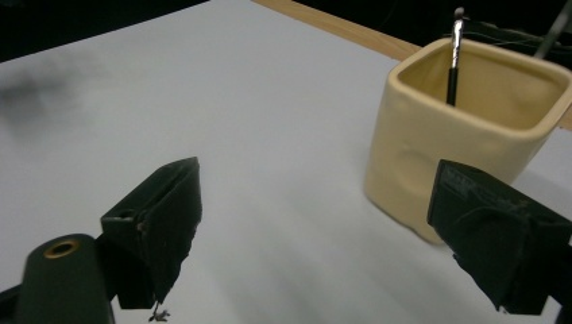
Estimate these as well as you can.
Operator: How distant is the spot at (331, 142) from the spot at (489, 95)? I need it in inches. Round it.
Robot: 5 inches
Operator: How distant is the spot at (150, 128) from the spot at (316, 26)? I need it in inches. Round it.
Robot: 14 inches
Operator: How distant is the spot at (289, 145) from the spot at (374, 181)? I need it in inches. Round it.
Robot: 4 inches
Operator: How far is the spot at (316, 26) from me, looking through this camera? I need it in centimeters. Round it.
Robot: 53 centimeters
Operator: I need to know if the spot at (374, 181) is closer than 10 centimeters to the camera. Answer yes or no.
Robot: No
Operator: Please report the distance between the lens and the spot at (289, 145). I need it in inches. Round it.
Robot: 12 inches
